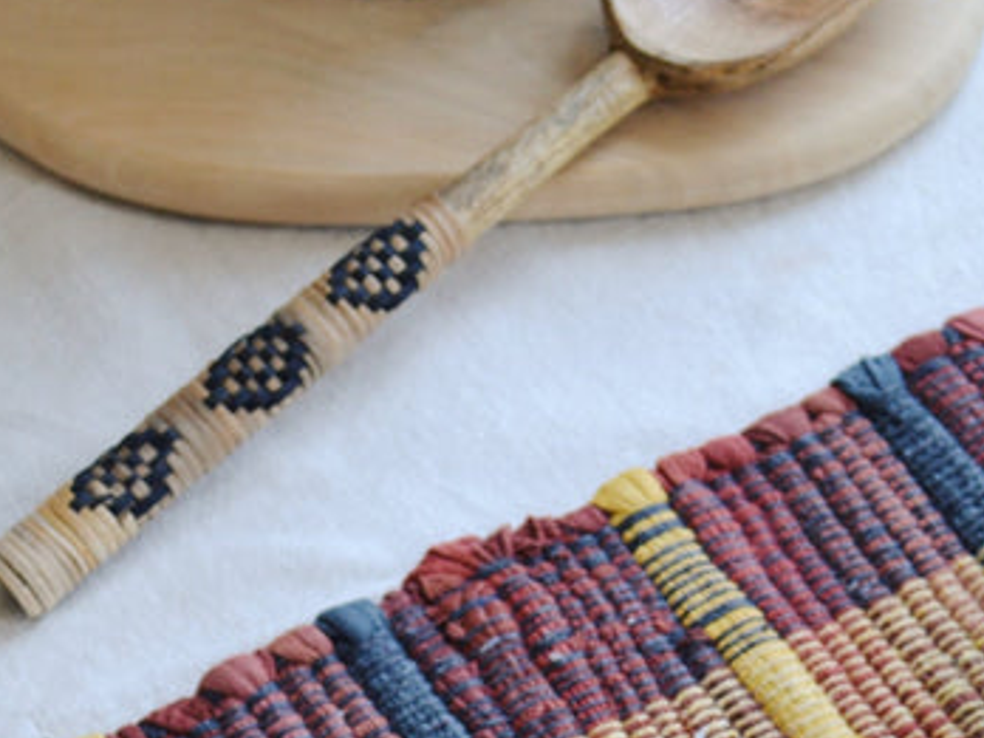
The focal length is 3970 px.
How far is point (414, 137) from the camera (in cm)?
92.5
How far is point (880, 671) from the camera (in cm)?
83.8
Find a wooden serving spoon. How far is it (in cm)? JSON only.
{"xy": [665, 21], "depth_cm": 92.4}
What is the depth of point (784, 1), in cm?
93.2
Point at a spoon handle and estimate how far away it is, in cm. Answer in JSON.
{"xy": [295, 349], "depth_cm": 89.0}
